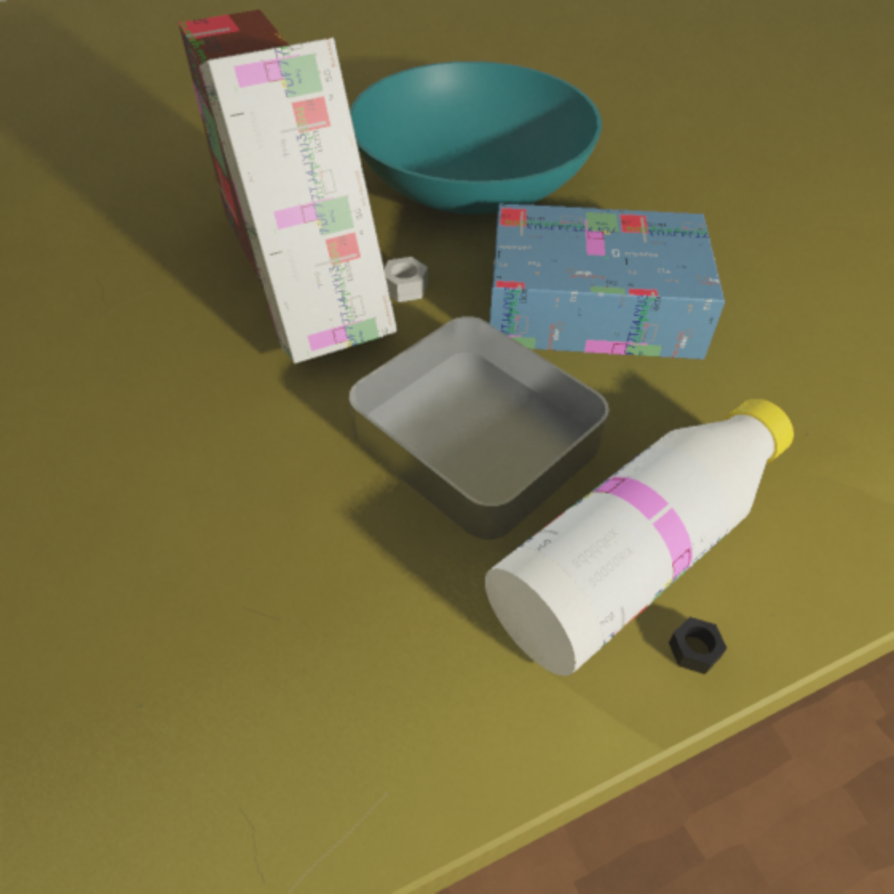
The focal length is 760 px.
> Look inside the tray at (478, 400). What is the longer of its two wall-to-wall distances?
103 mm
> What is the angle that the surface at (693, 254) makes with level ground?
0°
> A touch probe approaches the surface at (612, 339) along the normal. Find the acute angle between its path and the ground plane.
0°
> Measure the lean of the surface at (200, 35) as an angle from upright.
89°
